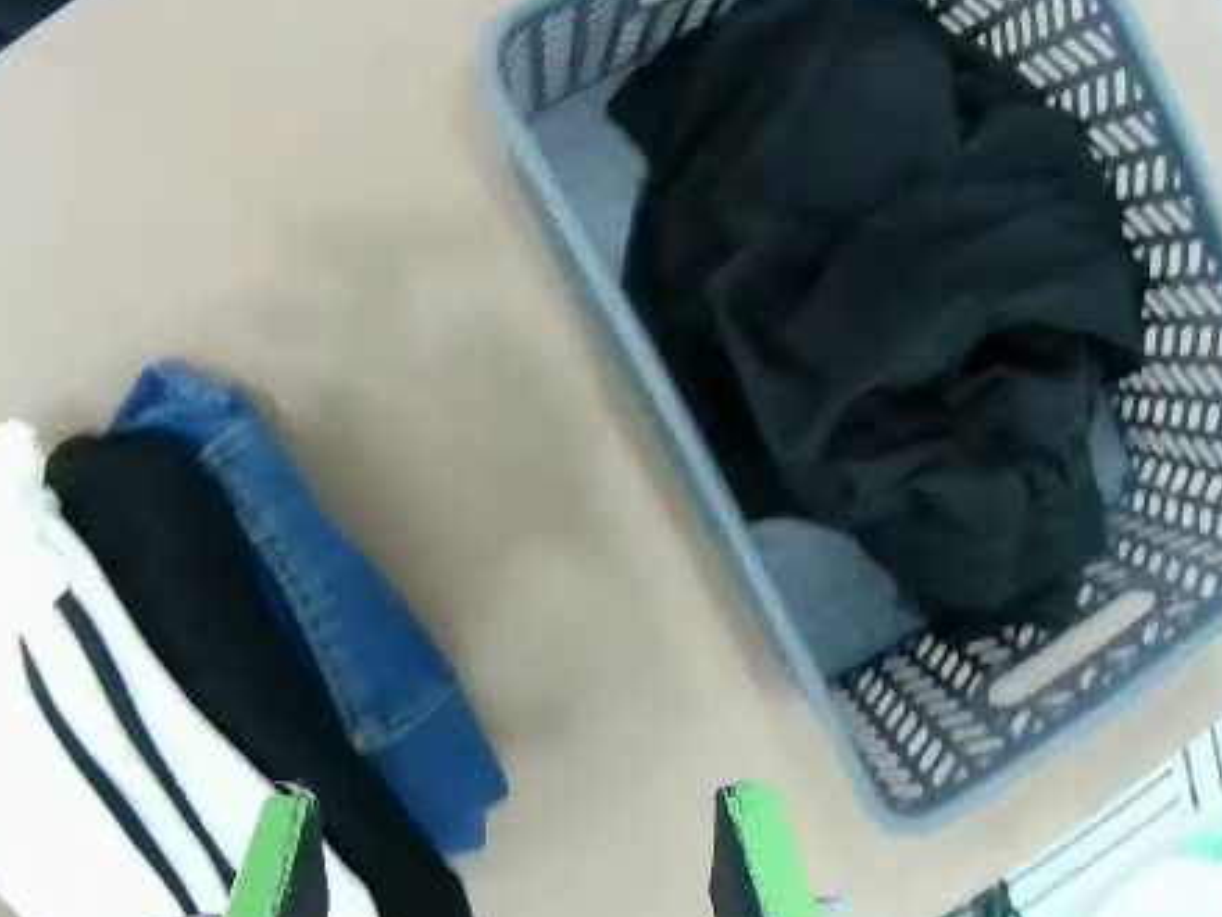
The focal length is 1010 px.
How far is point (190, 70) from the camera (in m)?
0.39
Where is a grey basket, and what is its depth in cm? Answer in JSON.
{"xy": [937, 721], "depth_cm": 36.2}
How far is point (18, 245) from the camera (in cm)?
39.7
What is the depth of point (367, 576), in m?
0.38
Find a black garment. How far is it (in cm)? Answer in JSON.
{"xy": [154, 518], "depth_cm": 31.3}
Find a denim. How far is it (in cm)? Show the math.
Position in the image: (395, 690)
Edge pixels: (148, 368), (484, 814)
Span in the image = √((484 − 148)² + (814 − 368)²) = 558 px
Actual span ≈ 22.5 cm
Depth = focal length × actual span ÷ span in the image = 1010 × 22.5 ÷ 558 = 40.7 cm
